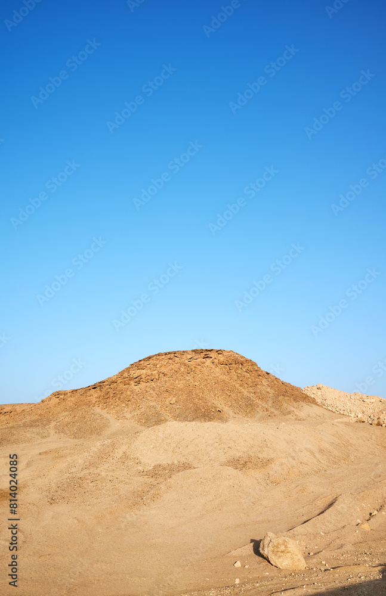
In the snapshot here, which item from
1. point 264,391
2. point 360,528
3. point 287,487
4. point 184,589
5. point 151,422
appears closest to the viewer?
point 184,589

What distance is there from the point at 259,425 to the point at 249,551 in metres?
8.65

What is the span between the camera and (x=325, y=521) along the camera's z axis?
12547 mm

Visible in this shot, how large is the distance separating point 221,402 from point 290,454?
194 inches

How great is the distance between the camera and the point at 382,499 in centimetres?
1470

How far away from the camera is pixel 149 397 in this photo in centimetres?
2200

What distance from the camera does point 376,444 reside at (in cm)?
2083

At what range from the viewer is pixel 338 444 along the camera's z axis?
19594mm

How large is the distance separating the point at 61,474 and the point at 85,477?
1.05 meters

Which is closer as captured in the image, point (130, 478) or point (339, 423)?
point (130, 478)

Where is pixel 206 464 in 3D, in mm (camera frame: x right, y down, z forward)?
(500, 6356, 16141)

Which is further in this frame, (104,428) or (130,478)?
(104,428)

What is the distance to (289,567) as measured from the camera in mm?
9672

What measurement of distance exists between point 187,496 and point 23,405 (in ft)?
61.5

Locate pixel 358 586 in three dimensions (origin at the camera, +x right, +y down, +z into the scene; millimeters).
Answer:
(3025, 5291, 7750)

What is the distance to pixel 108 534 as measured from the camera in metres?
12.2

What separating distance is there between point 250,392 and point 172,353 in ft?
17.9

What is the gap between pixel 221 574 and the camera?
9812 mm

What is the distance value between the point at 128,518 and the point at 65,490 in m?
3.00

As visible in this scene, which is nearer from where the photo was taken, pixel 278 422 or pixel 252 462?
pixel 252 462

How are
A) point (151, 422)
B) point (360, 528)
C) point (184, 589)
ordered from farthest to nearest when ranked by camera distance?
point (151, 422), point (360, 528), point (184, 589)

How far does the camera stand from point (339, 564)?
384 inches

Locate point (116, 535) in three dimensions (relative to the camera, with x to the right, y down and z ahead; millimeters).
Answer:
(-2199, 6847, 12195)
